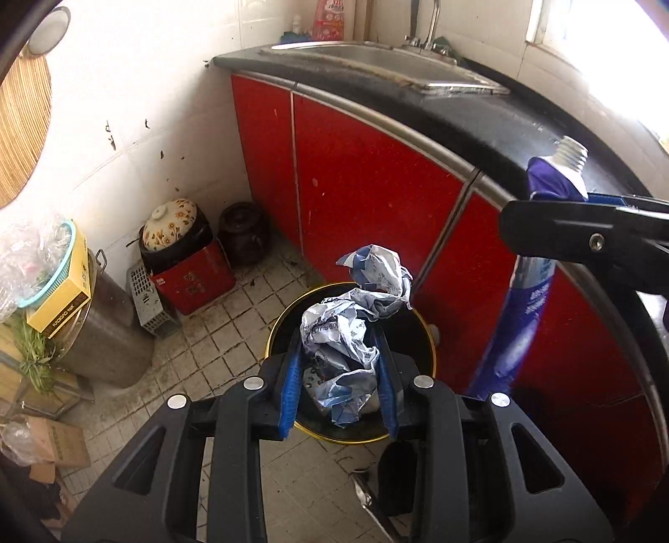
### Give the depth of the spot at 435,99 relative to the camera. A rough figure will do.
The camera is 24 centimetres from the spot at 435,99.

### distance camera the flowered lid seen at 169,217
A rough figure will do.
It's about 69 centimetres away.

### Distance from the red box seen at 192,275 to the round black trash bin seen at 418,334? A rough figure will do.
Somewhere around 72 centimetres.

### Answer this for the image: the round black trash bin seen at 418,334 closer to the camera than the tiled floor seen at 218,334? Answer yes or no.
Yes

